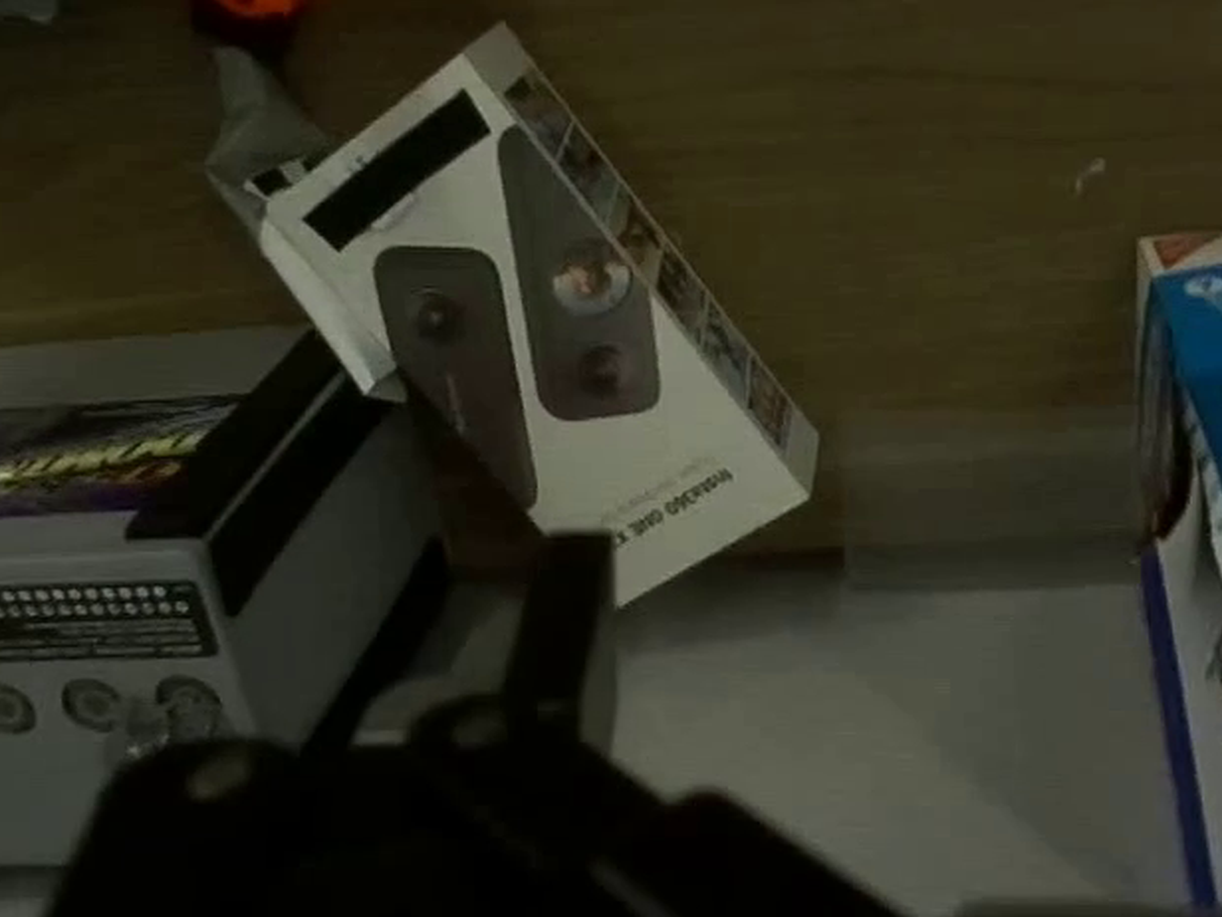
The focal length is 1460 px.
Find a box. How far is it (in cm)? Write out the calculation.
Position in the image: (494, 284)
Edge pixels: (374, 124), (701, 556)
Size in the image = √((701 − 374)² + (556 − 124)²) = 542 px
Actual size ≈ 22.6 cm
Distance = focal length × actual size ÷ size in the image = 1460 × 22.6 ÷ 542 = 60.9 cm
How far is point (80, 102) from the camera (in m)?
0.648
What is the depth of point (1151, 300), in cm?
56.8
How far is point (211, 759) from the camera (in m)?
0.106
